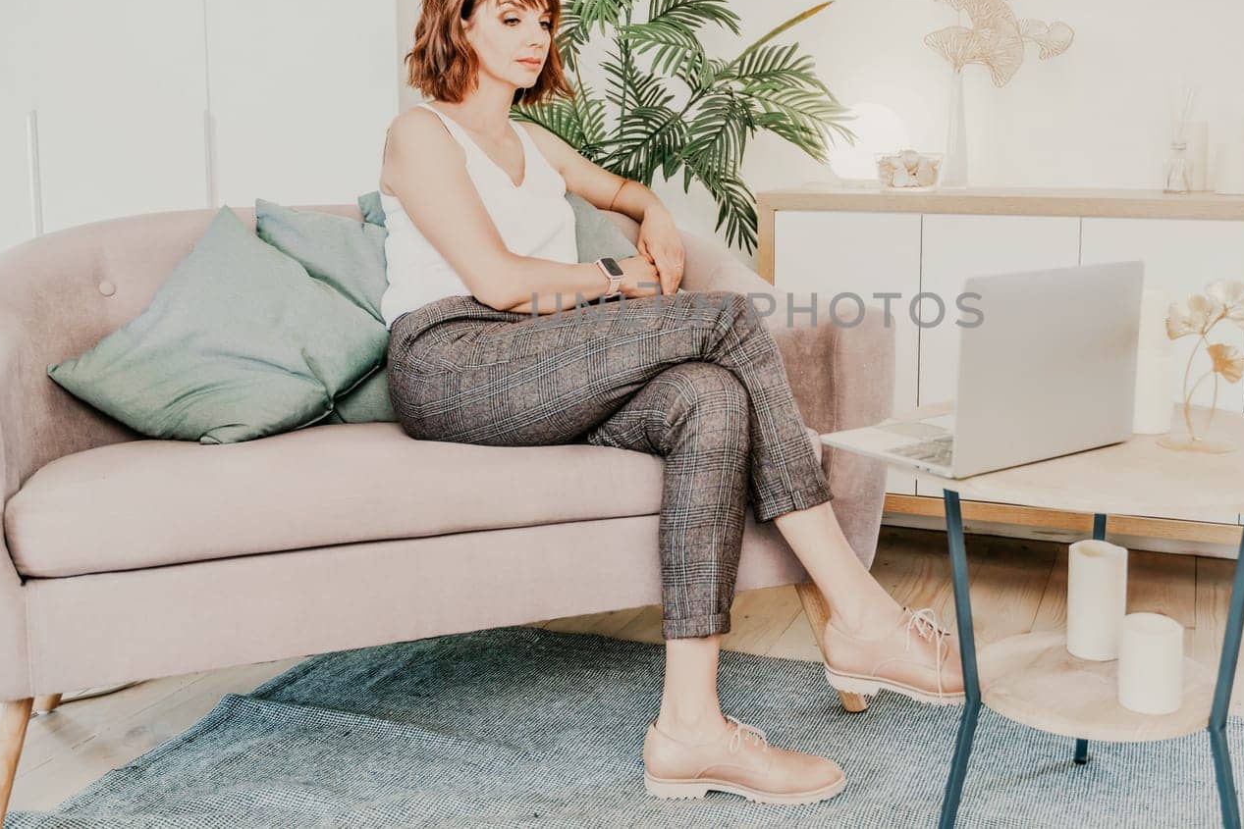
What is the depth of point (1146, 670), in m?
1.427
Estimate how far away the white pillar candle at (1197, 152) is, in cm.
264.1
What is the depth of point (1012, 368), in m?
1.376
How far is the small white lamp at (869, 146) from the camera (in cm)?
291.8
